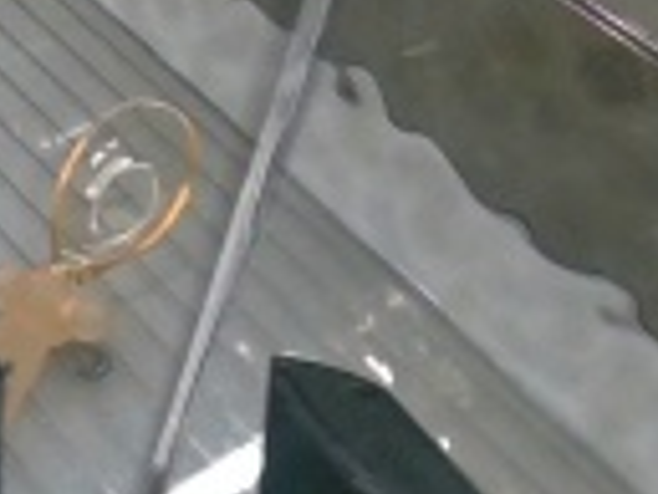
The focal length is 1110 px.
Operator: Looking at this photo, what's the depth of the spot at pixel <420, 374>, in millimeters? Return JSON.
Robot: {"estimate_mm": 239}
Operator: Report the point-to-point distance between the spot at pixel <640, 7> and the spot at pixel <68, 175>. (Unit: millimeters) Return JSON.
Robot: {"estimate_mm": 118}
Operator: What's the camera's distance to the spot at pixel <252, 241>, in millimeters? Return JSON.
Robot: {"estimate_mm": 250}
